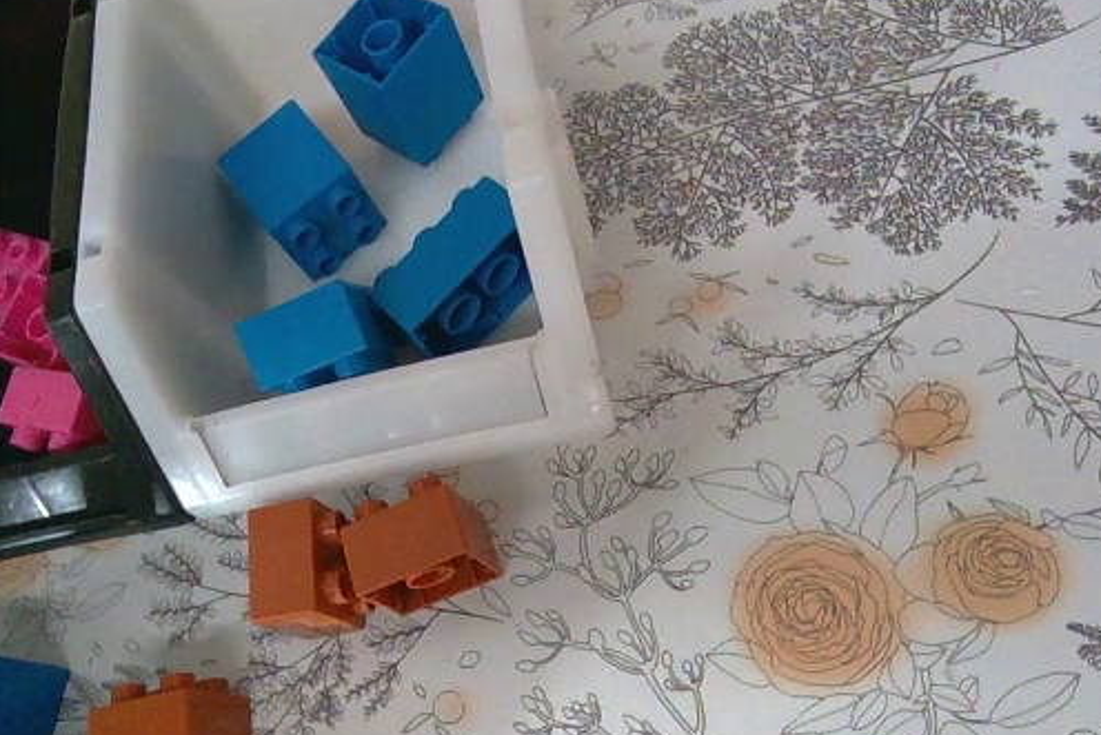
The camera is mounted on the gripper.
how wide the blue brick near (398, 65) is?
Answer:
49 mm
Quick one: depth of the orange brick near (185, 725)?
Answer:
221 mm
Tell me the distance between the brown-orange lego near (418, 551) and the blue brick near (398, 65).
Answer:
142 mm
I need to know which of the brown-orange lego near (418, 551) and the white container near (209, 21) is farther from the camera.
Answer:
The white container
